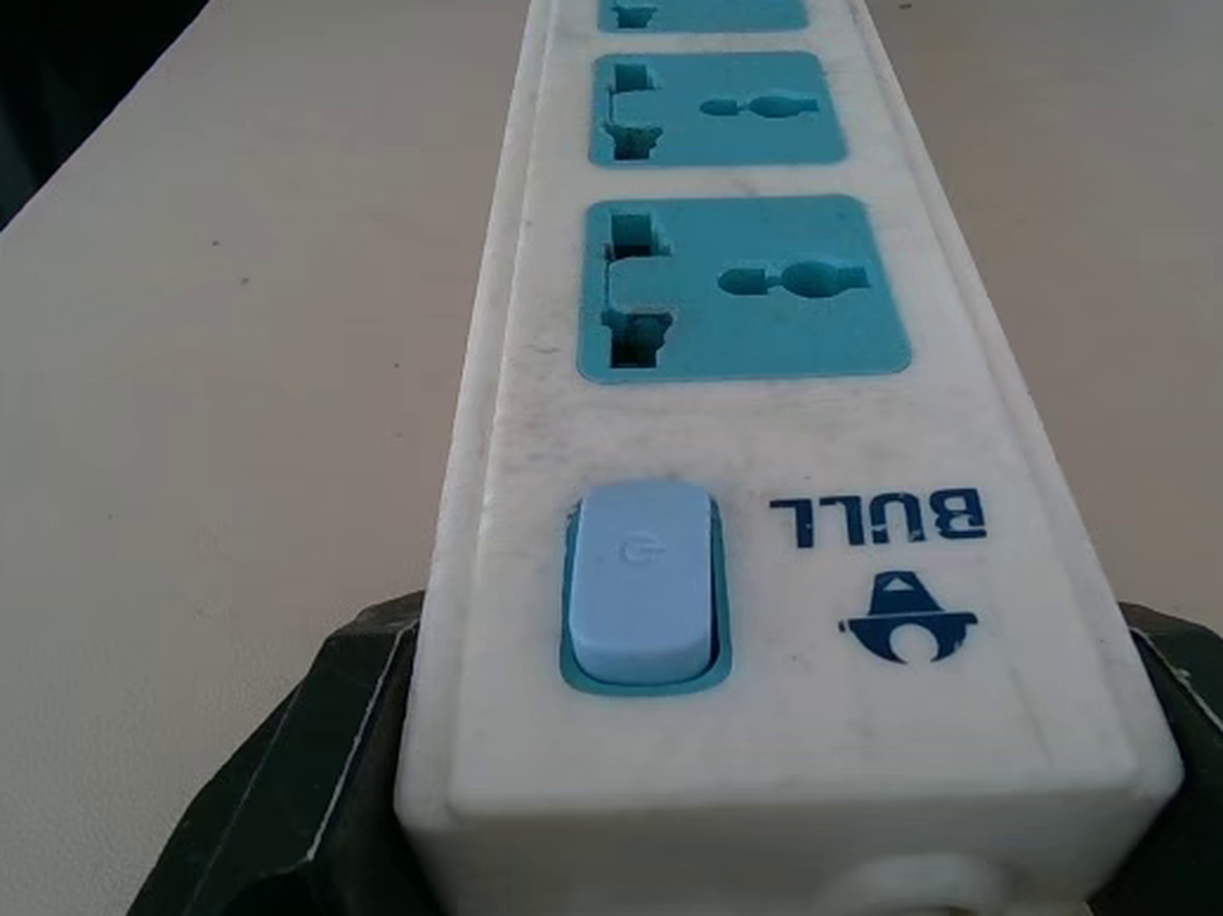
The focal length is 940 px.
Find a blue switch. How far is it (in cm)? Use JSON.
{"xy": [641, 617], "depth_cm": 6.7}
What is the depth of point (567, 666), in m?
0.07
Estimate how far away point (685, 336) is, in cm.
9.1
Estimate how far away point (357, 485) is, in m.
0.14
